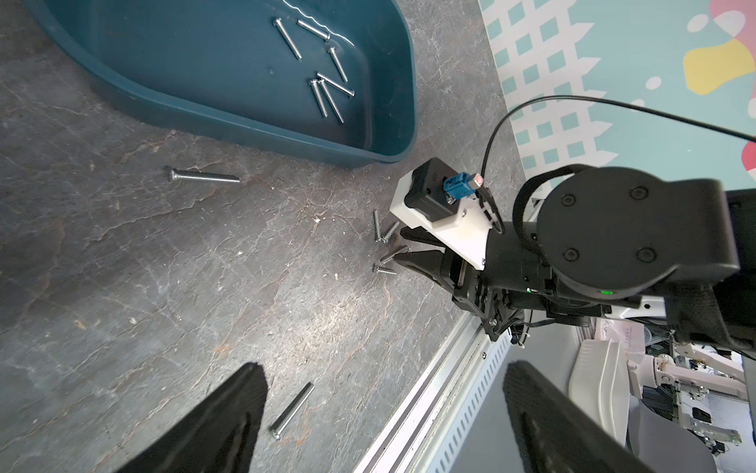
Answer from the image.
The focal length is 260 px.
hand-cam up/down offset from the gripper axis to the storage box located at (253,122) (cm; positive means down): -7.0
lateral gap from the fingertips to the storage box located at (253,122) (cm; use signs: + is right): -7.6
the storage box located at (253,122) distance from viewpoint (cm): 15.6
